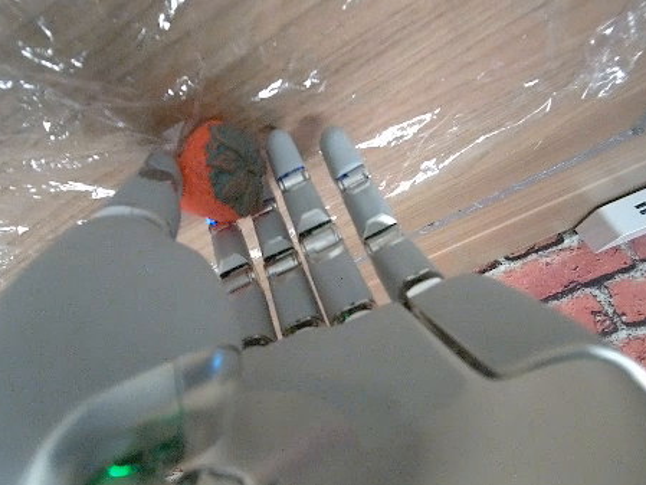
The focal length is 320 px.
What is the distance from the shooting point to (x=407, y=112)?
191mm

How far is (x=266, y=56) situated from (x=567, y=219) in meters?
0.538

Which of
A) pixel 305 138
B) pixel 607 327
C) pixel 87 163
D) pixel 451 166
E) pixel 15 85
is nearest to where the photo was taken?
pixel 15 85

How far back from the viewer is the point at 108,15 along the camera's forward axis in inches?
3.60

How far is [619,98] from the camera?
0.276 metres

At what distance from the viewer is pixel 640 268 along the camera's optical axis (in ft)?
1.813

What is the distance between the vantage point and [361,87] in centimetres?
16.1

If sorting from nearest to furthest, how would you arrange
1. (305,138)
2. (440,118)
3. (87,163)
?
(87,163) < (305,138) < (440,118)

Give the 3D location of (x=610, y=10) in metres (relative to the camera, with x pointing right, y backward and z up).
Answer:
(0.139, -0.192, 0.105)

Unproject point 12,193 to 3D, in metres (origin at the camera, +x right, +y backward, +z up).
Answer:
(-0.139, -0.122, 0.020)

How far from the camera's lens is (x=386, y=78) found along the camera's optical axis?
0.164m

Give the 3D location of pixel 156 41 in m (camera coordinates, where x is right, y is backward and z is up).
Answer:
(-0.057, -0.103, 0.063)

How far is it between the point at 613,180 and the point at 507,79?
0.337 metres

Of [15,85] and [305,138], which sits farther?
[305,138]

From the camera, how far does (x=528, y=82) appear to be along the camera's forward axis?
0.215 meters

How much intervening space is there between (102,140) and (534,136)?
28.9cm

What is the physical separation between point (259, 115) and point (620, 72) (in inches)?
9.52

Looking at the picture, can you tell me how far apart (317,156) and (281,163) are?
0.059m

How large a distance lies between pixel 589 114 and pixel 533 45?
0.126m

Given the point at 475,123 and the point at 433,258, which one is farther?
the point at 433,258

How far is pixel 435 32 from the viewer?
0.507 ft

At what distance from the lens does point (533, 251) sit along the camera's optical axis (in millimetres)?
585

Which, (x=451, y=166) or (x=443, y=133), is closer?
(x=443, y=133)
